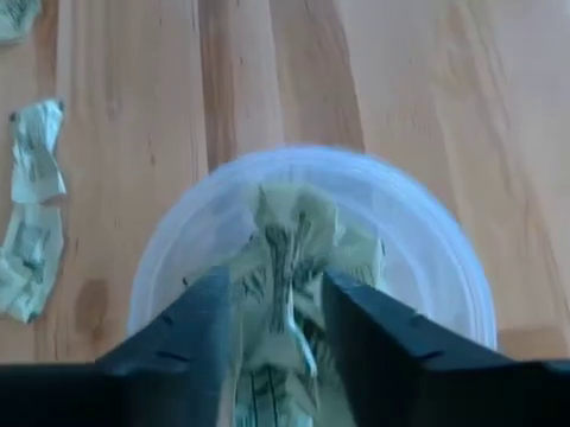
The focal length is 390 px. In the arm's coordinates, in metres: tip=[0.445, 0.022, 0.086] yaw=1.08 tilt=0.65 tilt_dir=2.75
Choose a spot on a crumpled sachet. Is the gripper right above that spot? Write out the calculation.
Crumpled sachet: at (280, 256)
Spot straight below the gripper: (280, 286)
Offset right in the picture ≈ 0.001 m
Offset up in the picture ≈ 0.009 m
Picture right, in the arm's axes = (cos(yaw), sin(yaw)) = (cos(1.08), sin(1.08)) = (0.471, 0.882)
Picture up, in the arm's axes = (-sin(yaw), cos(yaw)) = (-0.882, 0.471)
Move = offset right · picture right + offset up · picture up = 0.001 · (0.471, 0.882) + 0.009 · (-0.882, 0.471) = (-0.007, 0.005) m
Goal = tip + move = (0.445, 0.022) + (-0.007, 0.005) = (0.438, 0.027) m
Distance to move = √((-0.007)² + 0.005²) = 0.009 m
Lined up (within 0.02 m)? 0.009 < 0.02, so yes
